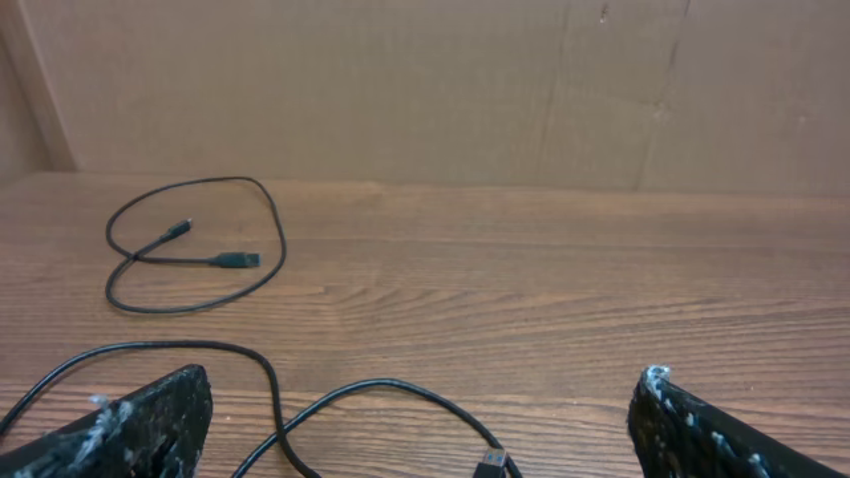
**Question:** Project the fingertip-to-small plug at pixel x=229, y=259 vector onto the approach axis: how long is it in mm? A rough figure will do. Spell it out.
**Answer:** three hundred six millimetres

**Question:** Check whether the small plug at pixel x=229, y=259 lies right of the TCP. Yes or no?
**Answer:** no

